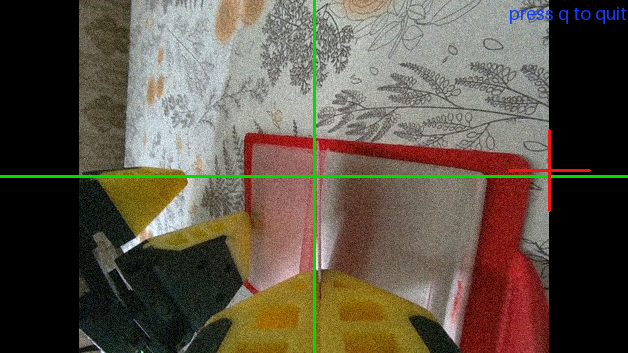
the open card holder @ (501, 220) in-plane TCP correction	6 cm right; 2 cm up
